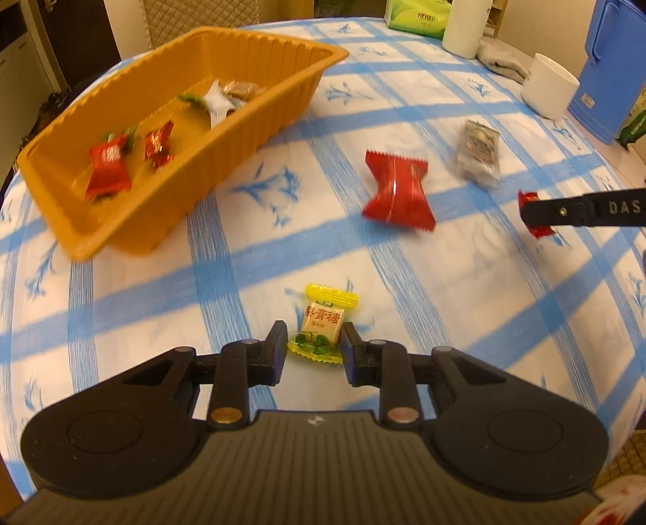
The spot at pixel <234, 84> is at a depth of 284 mm.
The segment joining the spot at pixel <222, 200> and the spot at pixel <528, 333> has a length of 247 mm.
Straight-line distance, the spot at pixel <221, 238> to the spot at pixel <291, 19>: 1141 mm.
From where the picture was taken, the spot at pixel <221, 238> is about 202 mm away.
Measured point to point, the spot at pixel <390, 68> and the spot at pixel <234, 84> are 211 mm apart.
